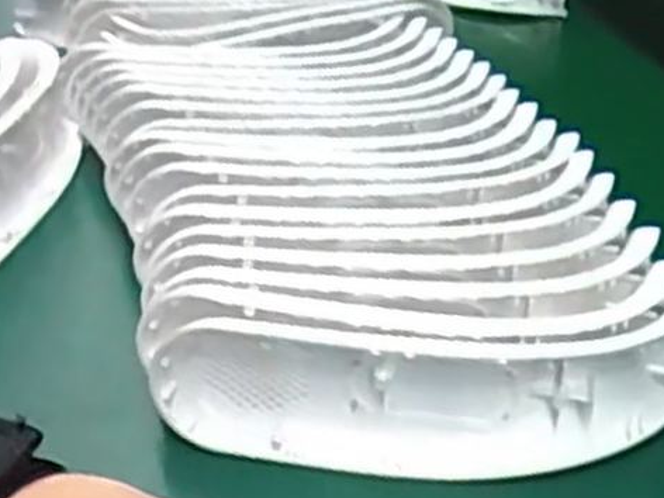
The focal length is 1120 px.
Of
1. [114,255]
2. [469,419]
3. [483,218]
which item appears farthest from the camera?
[114,255]

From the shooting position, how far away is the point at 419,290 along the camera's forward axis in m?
0.410

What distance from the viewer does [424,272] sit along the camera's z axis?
42.1 centimetres

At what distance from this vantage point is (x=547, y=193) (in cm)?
47.7

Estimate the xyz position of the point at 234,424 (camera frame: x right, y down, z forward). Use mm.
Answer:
(-36, 64, 411)

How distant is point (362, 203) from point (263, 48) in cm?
17.5

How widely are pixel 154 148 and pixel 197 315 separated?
12.2 centimetres

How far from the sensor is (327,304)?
0.398m

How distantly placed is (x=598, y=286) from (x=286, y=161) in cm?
15.0

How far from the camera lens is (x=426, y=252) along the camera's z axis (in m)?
0.433

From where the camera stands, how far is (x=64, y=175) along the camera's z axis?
584mm

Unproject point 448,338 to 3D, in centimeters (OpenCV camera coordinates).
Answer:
(4.0, 3.1, 38.9)

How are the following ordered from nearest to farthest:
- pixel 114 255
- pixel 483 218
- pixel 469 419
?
1. pixel 469 419
2. pixel 483 218
3. pixel 114 255

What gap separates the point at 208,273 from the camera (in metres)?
0.419

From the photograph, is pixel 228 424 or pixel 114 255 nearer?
pixel 228 424

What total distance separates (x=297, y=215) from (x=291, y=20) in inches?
8.71

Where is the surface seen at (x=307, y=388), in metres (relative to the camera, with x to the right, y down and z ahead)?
(-0.009, 0.051, 0.410)

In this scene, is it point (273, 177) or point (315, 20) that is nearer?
point (273, 177)

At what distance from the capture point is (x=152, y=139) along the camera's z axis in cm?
50.3

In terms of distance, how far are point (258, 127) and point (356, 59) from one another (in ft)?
0.330

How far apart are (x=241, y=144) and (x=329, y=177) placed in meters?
0.048

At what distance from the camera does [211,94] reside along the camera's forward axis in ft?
1.819

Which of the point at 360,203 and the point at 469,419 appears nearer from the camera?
the point at 469,419
